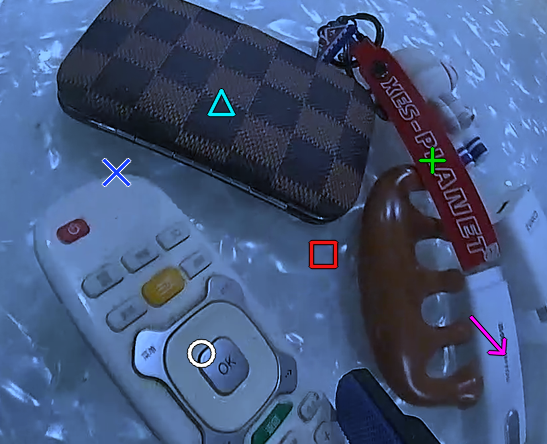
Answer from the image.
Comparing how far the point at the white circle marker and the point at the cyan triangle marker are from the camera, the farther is the point at the cyan triangle marker.
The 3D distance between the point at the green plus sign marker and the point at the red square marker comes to 2.0 in.
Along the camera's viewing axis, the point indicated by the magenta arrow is 5.8 in out.
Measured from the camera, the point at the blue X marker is 5.0 in away.
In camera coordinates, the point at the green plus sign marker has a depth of 5.1 in.
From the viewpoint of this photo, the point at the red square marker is 5.8 in away.
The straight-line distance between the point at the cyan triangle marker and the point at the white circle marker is 3.0 in.
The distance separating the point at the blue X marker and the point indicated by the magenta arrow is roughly 6.6 in.
